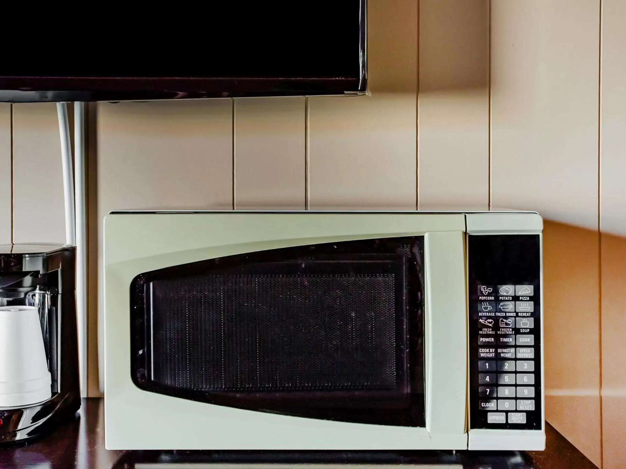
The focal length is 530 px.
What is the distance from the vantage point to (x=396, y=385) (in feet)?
2.25

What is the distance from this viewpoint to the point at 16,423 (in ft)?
2.35

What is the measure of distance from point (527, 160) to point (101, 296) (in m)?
0.81

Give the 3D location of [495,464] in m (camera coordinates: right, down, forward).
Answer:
(0.23, 0.29, 0.68)

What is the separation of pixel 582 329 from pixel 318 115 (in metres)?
0.61

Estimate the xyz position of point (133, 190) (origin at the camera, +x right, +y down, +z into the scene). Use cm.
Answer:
(-32, -8, 94)

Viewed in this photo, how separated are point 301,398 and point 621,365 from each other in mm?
624

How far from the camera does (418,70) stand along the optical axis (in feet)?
3.13

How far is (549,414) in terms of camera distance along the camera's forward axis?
950mm

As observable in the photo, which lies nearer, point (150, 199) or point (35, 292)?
point (35, 292)

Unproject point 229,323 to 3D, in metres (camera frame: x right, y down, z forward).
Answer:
(-0.11, 0.12, 0.69)

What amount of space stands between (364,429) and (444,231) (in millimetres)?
272

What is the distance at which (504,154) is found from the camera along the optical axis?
0.95 meters

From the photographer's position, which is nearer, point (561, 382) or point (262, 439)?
point (262, 439)

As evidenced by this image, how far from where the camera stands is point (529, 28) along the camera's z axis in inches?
37.3

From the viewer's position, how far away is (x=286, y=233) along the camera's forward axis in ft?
2.18

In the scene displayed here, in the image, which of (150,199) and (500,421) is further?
(150,199)

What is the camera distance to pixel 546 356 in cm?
95

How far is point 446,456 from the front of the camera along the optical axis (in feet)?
2.29

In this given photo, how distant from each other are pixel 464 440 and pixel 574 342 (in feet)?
1.30

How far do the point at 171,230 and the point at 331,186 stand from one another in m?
0.37
